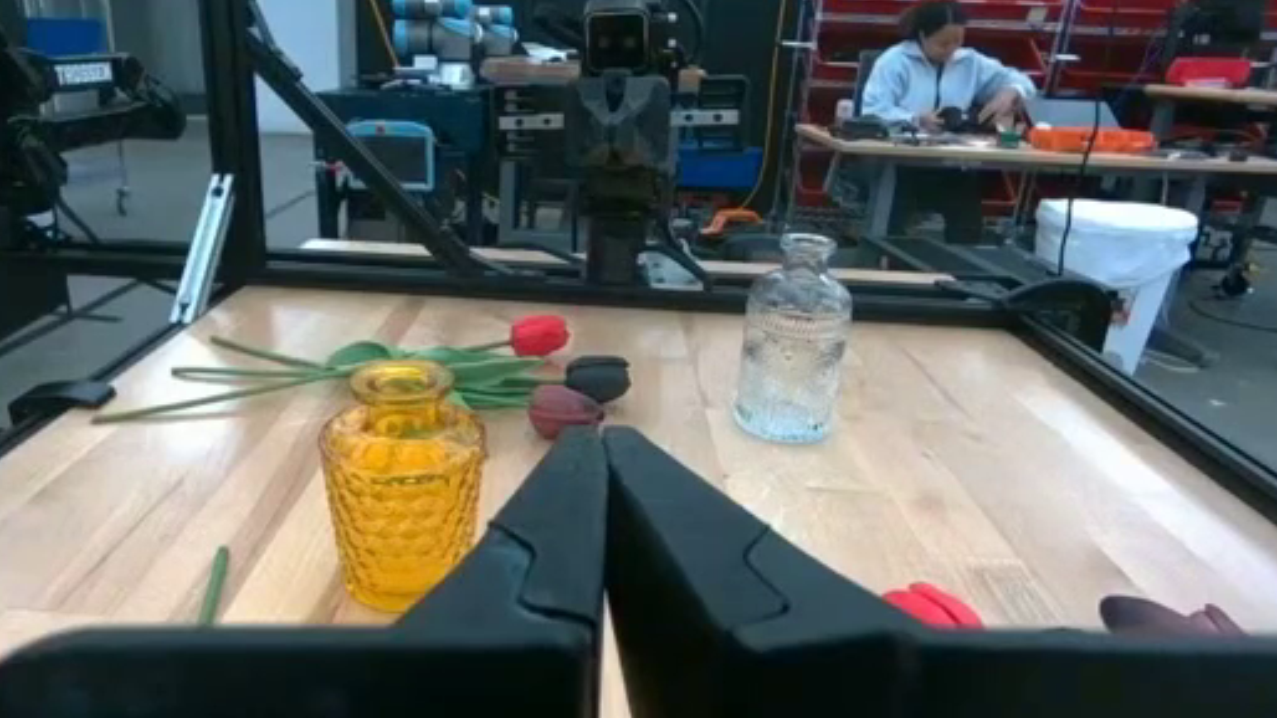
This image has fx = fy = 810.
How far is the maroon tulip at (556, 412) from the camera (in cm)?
50.6
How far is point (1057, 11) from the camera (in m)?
3.893
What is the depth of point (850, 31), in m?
3.956
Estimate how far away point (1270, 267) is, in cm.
373.0
